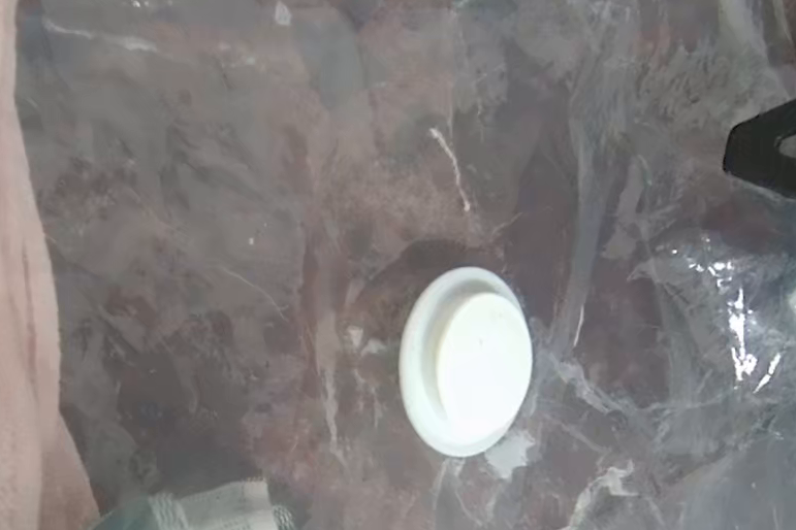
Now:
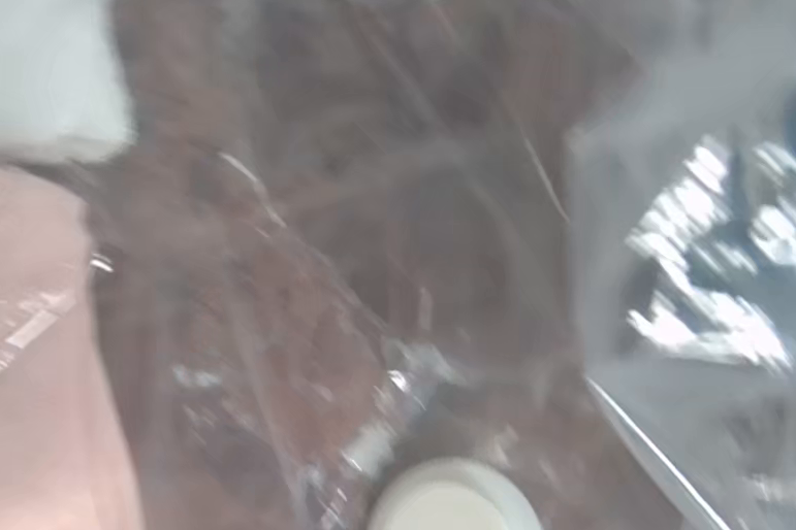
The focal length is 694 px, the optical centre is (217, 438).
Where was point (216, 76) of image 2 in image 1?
[440, 46]
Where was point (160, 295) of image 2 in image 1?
[351, 250]
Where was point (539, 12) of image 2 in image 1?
[727, 66]
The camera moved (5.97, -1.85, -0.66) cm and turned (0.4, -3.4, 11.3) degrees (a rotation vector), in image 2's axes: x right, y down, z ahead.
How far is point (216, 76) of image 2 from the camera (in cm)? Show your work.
In image 1: (440, 46)
Lens distortion: small, but non-square pixels can throw off triangulation
Estimated depth ≈ 22.3 cm
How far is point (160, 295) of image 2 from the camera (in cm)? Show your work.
In image 1: (351, 250)
Lens distortion: small, but non-square pixels can throw off triangulation
Estimated depth ≈ 21.5 cm
